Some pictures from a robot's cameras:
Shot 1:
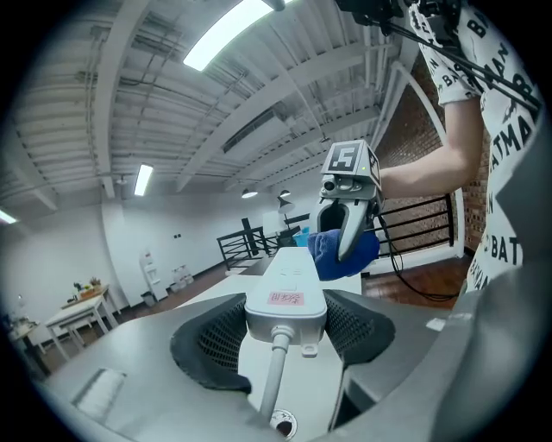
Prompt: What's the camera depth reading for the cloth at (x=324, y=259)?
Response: 17 cm.

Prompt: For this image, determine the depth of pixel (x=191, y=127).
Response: 171 cm.

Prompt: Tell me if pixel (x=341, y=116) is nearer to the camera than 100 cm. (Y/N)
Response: N.

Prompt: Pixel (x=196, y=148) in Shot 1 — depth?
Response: 232 cm.

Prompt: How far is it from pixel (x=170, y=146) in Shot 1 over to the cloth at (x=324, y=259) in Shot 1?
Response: 315 cm.

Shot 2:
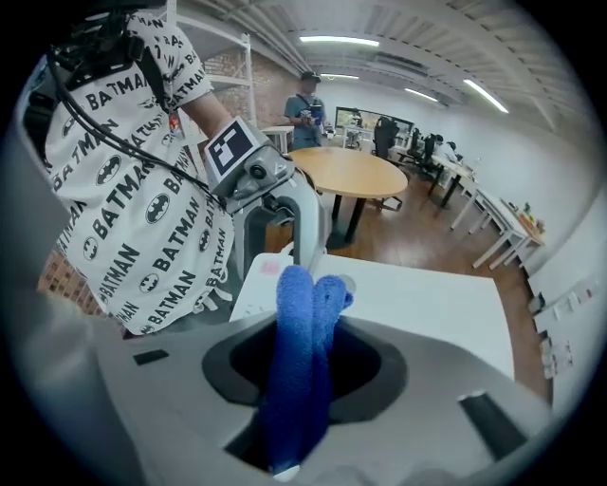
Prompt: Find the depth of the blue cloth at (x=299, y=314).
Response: 8 cm.

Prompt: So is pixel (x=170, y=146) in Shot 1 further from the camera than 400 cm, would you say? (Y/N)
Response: N.

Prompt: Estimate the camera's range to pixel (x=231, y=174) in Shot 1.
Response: 420 cm.

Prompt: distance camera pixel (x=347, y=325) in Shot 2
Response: 8 cm.

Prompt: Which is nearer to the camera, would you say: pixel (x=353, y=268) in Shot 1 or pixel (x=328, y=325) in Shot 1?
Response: Pixel (x=328, y=325) in Shot 1.

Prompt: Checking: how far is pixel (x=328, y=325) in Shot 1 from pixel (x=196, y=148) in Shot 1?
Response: 334 cm.

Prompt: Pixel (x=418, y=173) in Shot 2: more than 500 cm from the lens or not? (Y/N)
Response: N.

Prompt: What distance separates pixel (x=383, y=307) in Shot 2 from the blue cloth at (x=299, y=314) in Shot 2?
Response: 34 cm.

